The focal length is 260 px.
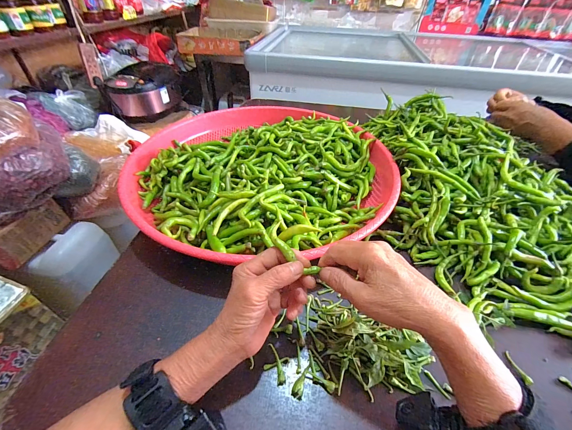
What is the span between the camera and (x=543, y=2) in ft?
5.02

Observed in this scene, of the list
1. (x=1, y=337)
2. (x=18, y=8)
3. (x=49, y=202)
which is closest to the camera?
(x=1, y=337)

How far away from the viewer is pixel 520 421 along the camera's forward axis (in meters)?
0.18

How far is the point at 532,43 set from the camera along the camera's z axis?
5.375ft

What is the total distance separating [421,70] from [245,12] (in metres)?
1.12

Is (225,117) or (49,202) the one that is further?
(49,202)

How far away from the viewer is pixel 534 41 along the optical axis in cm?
163.7

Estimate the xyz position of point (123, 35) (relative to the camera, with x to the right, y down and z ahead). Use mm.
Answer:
(-925, -1017, 1489)

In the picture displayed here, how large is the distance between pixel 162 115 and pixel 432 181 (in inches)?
48.61

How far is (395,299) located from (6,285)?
0.92 metres

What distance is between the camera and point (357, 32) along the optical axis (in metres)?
1.80

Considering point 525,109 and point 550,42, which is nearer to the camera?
point 525,109

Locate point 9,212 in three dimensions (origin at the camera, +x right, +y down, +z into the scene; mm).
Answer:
(-735, -5, 696)

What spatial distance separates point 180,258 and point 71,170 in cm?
69.3

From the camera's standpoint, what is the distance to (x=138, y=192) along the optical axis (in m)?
0.47

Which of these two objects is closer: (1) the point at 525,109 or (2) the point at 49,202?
(1) the point at 525,109

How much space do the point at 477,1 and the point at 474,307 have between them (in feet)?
6.89

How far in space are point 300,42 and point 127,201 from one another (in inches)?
75.55

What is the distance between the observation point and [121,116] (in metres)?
1.17

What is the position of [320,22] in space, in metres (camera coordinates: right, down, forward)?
(0.236, -1.331, 1.811)

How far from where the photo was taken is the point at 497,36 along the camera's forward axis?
167.1 cm

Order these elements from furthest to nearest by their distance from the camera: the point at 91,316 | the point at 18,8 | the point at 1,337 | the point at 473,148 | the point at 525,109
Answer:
the point at 18,8, the point at 1,337, the point at 525,109, the point at 473,148, the point at 91,316

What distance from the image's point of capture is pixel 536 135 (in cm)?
58.0
